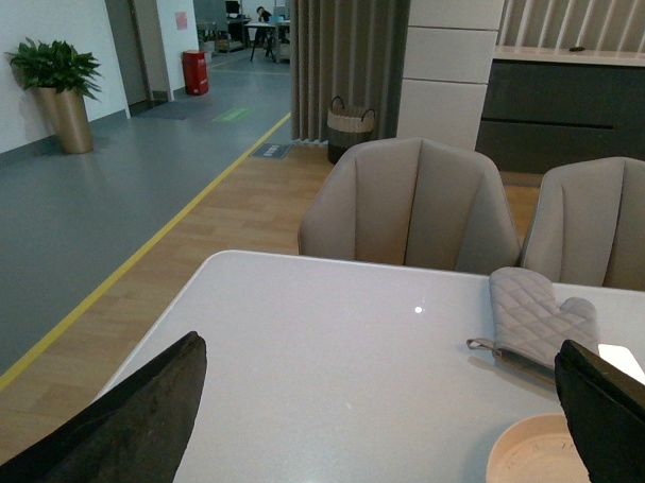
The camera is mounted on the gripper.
Query: What is the fingertip distance to the plate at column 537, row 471 (cm)? Roughly is fine.
Result: 43 centimetres
